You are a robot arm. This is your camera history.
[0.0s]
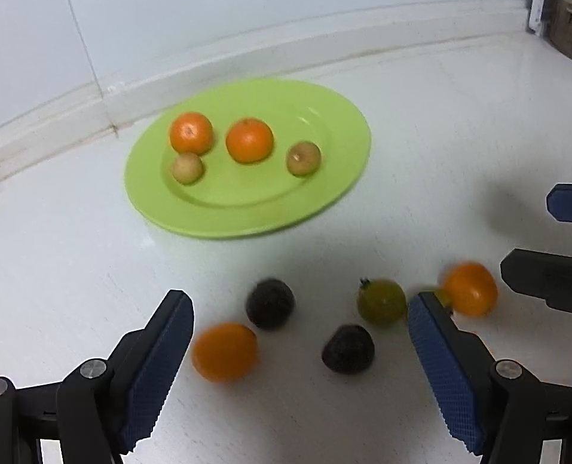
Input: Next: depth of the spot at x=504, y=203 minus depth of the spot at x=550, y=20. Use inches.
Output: -7.3 in.
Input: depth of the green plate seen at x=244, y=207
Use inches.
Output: 10.6 in.
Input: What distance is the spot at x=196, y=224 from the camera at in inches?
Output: 10.0 in.
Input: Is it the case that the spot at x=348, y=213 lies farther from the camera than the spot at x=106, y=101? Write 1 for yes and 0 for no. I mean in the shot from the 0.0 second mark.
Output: 0
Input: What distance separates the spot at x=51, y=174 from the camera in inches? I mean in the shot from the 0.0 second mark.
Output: 13.8 in.
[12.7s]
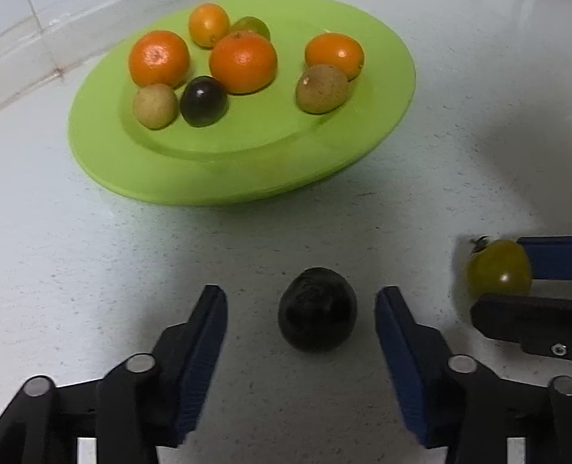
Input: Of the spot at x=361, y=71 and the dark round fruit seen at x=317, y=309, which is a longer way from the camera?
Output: The spot at x=361, y=71.
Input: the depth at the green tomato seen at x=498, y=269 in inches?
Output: 4.5 in.
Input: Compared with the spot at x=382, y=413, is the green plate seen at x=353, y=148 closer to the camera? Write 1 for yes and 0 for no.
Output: 0
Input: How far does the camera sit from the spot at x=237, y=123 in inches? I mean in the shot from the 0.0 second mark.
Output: 11.6 in.
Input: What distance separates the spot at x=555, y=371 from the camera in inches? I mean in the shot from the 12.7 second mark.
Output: 4.4 in.
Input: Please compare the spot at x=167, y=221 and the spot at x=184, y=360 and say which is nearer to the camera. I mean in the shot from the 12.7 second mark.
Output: The spot at x=184, y=360.
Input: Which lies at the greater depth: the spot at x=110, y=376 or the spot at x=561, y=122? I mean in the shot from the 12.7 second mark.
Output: The spot at x=561, y=122.
